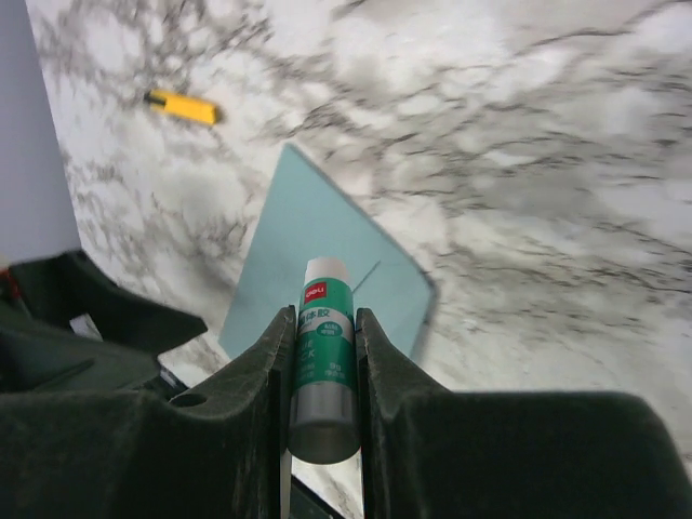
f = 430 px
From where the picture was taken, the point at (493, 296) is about 201 millimetres away.
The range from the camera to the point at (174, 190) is 375 millimetres.
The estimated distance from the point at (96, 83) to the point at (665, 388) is 510 millimetres.
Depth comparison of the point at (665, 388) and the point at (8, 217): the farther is the point at (8, 217).
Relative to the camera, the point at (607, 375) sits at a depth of 177 millimetres.
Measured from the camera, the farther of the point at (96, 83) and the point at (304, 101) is the point at (96, 83).
